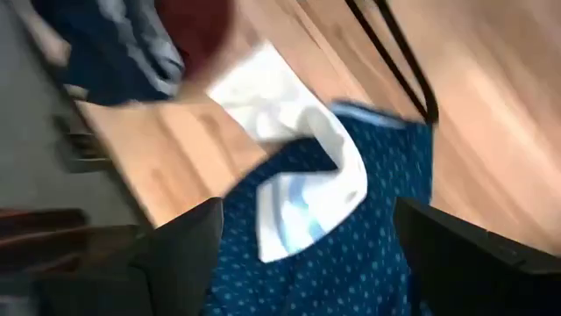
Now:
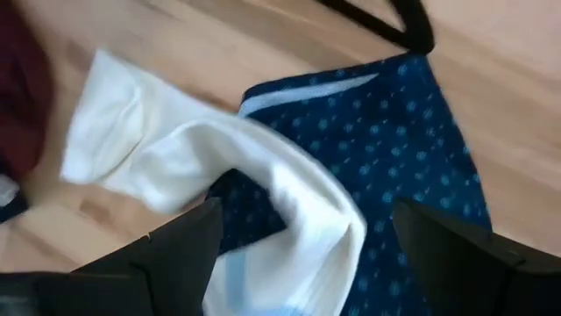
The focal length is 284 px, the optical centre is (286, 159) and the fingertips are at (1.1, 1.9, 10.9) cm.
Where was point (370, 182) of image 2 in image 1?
[378, 172]
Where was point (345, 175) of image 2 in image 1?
[368, 164]
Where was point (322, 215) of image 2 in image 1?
[351, 175]
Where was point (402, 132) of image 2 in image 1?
[404, 158]
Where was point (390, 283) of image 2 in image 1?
[365, 223]
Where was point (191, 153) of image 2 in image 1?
[300, 118]
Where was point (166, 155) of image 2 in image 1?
[288, 113]
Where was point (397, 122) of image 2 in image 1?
[403, 151]
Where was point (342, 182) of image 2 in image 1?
[365, 166]
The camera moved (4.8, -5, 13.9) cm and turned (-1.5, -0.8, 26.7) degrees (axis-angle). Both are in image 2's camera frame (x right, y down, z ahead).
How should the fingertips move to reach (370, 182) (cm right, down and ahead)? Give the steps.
In image 1: (378, 172)
Lens distortion: small
With the camera's turn undone = (378, 172) rotated by (1.5, 0.8, -26.7) degrees = (377, 121)
Parallax in y = 121 − 182 = -61 px
Pixels from centre = 121 − 159 = -38 px
Depth = (focal length × move down − pixels from centre × move ahead) ÷ parallax = (284 × (-5) − (-38) × 13.9) ÷ (-61) = (-1420 − (-528.2)) ÷ (-61) = -891.8 ÷ (-61) = 14.6 cm
Right of the camera = (x − centre x) × depth ÷ focal length = (370 − 286) × 14.6 ÷ 284 = 4.3 cm
Down from the camera = (y − centre y) × depth ÷ focal length = (182 − 159) × 14.6 ÷ 284 = 1.2 cm
From the fingertips = (right, down, depth) − fingertips = (4.3, 1.2, 14.6) − (1.1, 1.9, 10.9) = (3.2, -0.7, 3.7) cm
Would the fingertips close on that exact spot? no
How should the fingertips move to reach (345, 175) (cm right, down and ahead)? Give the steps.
In image 1: (368, 164)
Lens distortion: small
With the camera's turn undone = (368, 164) rotated by (1.5, 0.8, -26.7) degrees = (364, 118)
Parallax in y = 118 − 175 = -57 px
Pixels from centre = 118 − 159 = -41 px
Depth = (focal length × move down − pixels from centre × move ahead) ÷ parallax = (284 × (-5) − (-41) × 13.9) ÷ (-57) = (-1420 − (-569.9)) ÷ (-57) = -850.1 ÷ (-57) = 14.9 cm
Right of the camera = (x − centre x) × depth ÷ focal length = (345 − 286) × 14.9 ÷ 284 = 3.1 cm
Down from the camera = (y − centre y) × depth ÷ focal length = (175 − 159) × 14.9 ÷ 284 = 0.8 cm
From the fingertips = (right, down, depth) − fingertips = (3.1, 0.8, 14.9) − (1.1, 1.9, 10.9) = (2.0, -1.1, 4.0) cm
Would the fingertips close on that exact spot? no
